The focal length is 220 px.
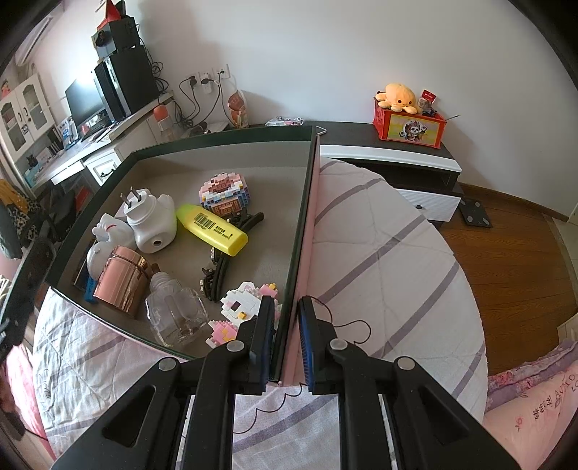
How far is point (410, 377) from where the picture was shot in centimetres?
5.7

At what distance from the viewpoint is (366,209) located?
0.203 metres

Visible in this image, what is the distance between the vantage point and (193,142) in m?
0.248

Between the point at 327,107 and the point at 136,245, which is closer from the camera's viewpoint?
the point at 136,245

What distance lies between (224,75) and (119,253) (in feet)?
3.741

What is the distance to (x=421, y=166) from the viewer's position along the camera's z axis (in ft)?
2.468

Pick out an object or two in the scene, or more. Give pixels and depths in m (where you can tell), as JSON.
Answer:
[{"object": "rose-gold tin", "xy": [121, 280], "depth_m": 0.147}, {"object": "clear glass bottle", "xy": [177, 316]}, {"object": "yellow plush toy", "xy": [398, 97], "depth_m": 0.691}, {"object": "pink box", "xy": [303, 224], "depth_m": 0.138}, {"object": "yellow highlighter", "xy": [213, 224], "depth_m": 0.178}]

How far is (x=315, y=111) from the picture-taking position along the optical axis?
3.242 feet

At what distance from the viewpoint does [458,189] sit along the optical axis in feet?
2.626

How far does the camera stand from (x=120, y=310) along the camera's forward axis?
14.2cm

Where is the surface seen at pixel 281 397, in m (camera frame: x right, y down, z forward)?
(-0.002, 0.096, 0.121)

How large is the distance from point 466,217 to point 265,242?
4.585 feet

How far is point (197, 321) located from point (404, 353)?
14.4 cm

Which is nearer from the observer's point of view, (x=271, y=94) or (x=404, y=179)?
(x=404, y=179)

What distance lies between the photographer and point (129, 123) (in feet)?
2.301

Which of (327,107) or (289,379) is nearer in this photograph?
(289,379)

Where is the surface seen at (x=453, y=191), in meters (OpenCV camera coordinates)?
(0.795, -0.262, 0.799)

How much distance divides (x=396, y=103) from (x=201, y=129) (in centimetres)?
95.8
